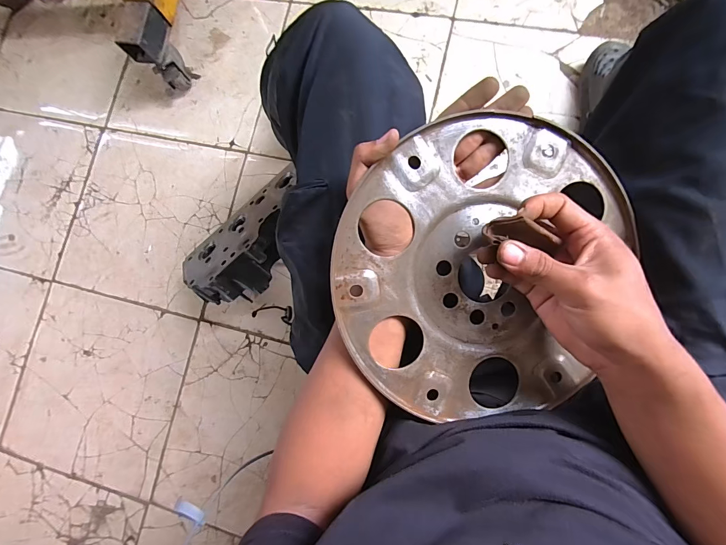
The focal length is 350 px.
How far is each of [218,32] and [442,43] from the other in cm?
55.5

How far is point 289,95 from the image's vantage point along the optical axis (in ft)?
1.164

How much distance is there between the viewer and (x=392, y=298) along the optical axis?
0.995 feet

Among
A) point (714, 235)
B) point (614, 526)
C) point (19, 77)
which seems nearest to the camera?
point (614, 526)

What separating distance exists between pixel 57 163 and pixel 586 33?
4.213 ft

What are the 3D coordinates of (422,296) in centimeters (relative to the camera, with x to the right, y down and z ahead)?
(5.2, 2.1, 31.0)

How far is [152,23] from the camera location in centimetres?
74.6

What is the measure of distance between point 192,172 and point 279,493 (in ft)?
2.548

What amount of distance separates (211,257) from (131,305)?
0.301 meters

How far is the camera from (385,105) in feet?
1.076

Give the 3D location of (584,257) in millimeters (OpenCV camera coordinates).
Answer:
(161, -11, 258)

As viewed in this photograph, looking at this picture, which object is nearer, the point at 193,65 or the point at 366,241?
the point at 366,241

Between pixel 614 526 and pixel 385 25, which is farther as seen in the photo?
pixel 385 25

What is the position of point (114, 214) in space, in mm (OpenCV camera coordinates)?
(-606, -141, 865)

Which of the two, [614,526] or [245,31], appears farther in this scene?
[245,31]

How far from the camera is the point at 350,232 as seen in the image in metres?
0.293

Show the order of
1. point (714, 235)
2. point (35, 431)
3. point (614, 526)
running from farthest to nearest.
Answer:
point (35, 431), point (714, 235), point (614, 526)

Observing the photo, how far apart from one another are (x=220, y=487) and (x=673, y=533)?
761 millimetres

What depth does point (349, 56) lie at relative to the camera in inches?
12.42

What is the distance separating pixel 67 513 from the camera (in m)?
0.773

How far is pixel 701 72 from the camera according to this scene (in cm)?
27.1

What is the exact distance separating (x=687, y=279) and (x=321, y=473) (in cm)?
33.9

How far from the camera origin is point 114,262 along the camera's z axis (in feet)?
2.801
